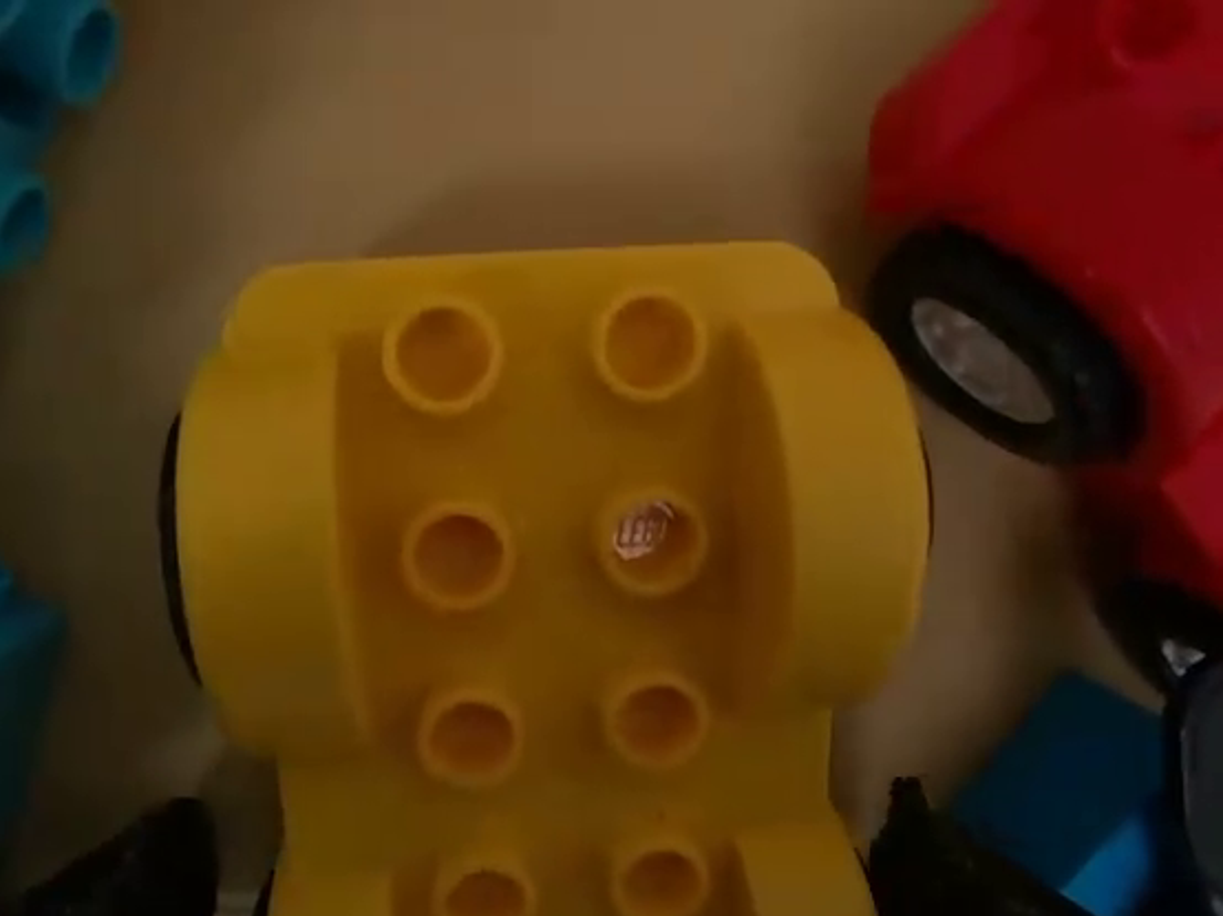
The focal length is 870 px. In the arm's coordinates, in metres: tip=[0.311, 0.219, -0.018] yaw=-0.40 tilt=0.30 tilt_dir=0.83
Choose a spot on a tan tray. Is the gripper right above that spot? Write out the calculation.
Tan tray: pixel (473, 113)
Going straight down, the gripper lands at: (539, 850)
Gap right in the image ≈ -0.006 m
Gap up in the image ≈ 0.077 m
Image right, in the arm's axes = (cos(yaw), sin(yaw)) = (cos(-0.40), sin(-0.40)) = (0.921, -0.389)
Image up, in the arm's axes = (-sin(yaw), cos(yaw)) = (0.389, 0.921)
Move = gap right * image right + gap up * image up = -0.006 * (0.921, -0.389) + 0.077 * (0.389, 0.921) = (0.024, 0.073) m
Target = tip + move = (0.311, 0.219) + (0.024, 0.073) = (0.335, 0.292) m
Length of the move = sqrt(0.024^2 + 0.073^2) = 0.077 m
Lined up (within 0.02 m)? 0.077 >= 0.02, so no
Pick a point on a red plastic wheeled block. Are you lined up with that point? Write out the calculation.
Red plastic wheeled block: pixel (1069, 155)
Going straight down, the gripper lands at: (539, 850)
Gap right in the image ≈ 0.043 m
Gap up in the image ≈ 0.069 m
Image right, in the arm's axes = (cos(yaw), sin(yaw)) = (cos(-0.40), sin(-0.40)) = (0.921, -0.389)
Image up, in the arm's axes = (-sin(yaw), cos(yaw)) = (0.389, 0.921)
Move = gap right * image right + gap up * image up = 0.043 * (0.921, -0.389) + 0.069 * (0.389, 0.921) = (0.066, 0.047) m
Target = tip + move = (0.311, 0.219) + (0.066, 0.047) = (0.377, 0.266) m
Length of the move = sqrt(0.066^2 + 0.047^2) = 0.081 m
Lined up (within 0.02 m)? 0.081 >= 0.02, so no
